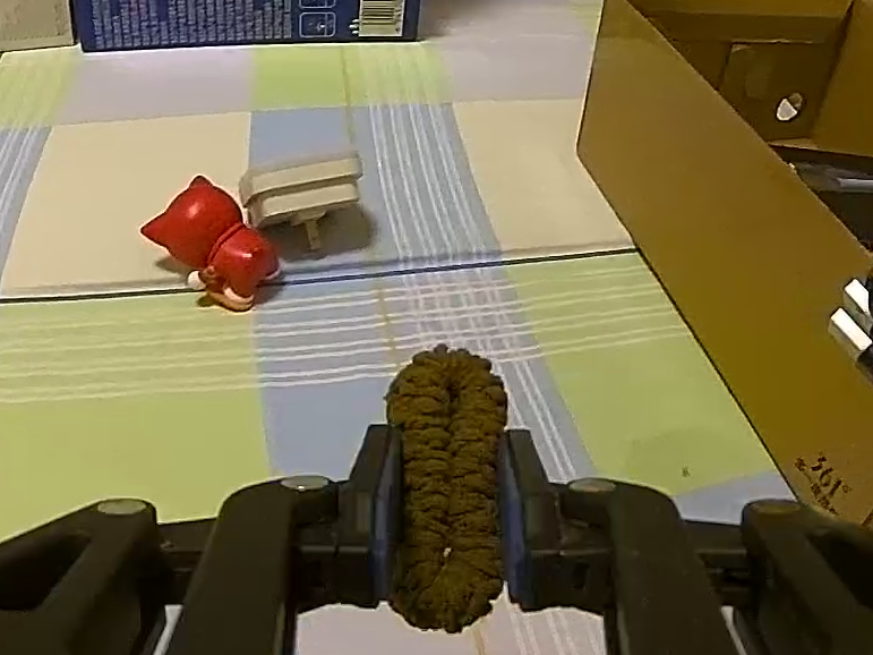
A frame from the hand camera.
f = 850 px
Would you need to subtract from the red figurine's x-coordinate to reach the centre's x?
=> no
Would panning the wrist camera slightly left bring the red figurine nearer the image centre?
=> yes
